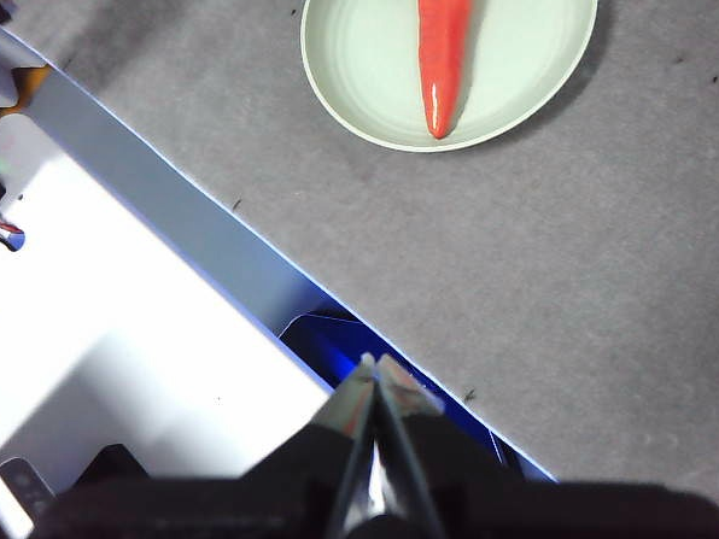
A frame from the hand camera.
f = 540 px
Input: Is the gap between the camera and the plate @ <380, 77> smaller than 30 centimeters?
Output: no
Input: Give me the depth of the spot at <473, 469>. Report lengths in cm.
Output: Estimated at 8.2 centimeters.
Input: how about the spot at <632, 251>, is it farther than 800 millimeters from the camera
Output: no
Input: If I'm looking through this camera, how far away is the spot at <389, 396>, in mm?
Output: 108 millimeters from the camera.
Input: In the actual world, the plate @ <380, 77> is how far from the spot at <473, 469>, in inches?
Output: 13.9 inches
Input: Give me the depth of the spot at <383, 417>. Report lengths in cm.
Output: Depth: 11.0 centimeters.
